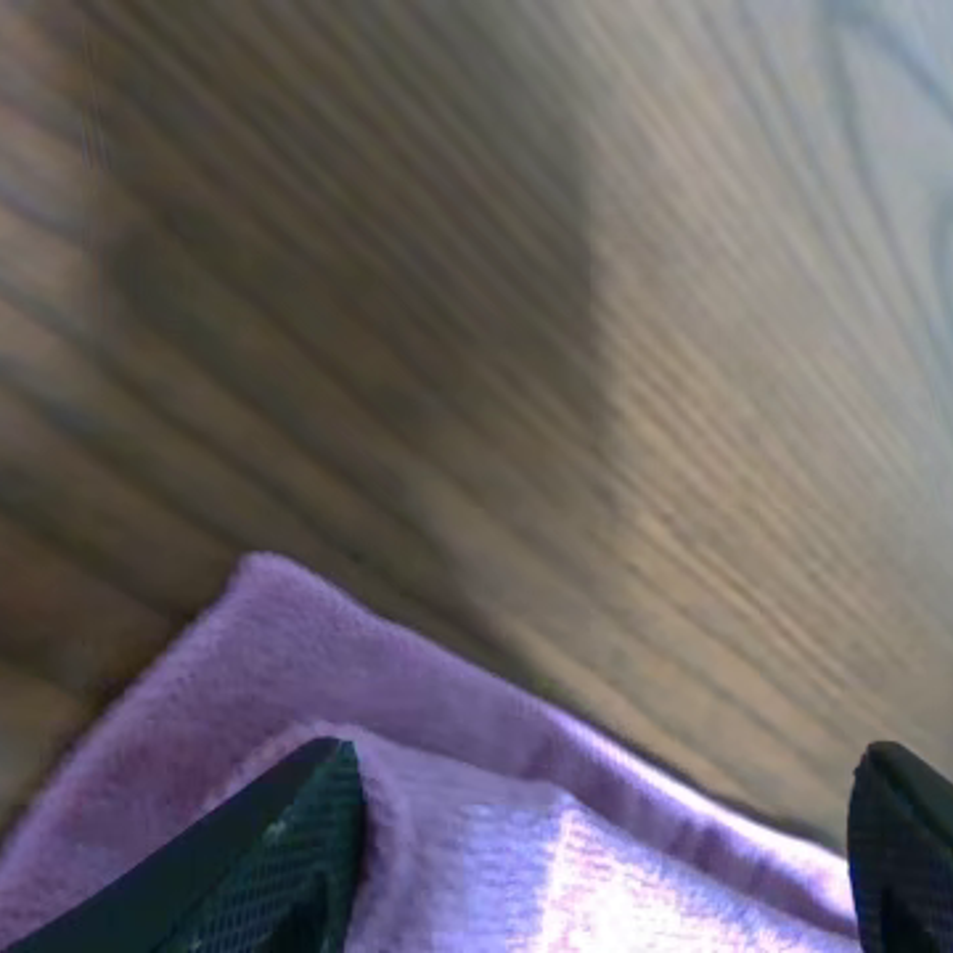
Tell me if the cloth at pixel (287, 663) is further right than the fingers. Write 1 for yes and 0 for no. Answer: 0
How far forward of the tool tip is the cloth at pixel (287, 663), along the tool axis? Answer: 4.2 cm
